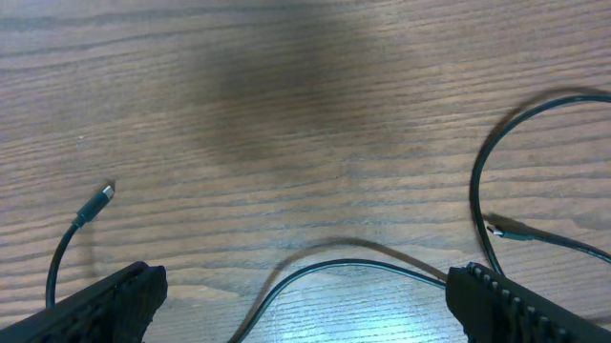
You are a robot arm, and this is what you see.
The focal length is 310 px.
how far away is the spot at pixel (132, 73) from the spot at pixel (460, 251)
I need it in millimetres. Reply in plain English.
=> The real-world distance between the spot at pixel (460, 251) and the spot at pixel (132, 73) is approximately 271 mm.
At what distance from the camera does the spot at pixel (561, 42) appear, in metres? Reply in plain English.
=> The estimated depth of the spot at pixel (561, 42) from the camera is 0.220 m.
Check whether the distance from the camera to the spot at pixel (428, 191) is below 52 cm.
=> yes
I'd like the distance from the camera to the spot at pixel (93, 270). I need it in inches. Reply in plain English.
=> The distance between the lens and the spot at pixel (93, 270) is 8.8 in.
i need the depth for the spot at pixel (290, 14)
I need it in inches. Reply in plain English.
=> The distance between the lens and the spot at pixel (290, 14) is 9.0 in.
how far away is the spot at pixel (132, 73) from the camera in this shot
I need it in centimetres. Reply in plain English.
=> The camera is separated from the spot at pixel (132, 73) by 23.0 cm.
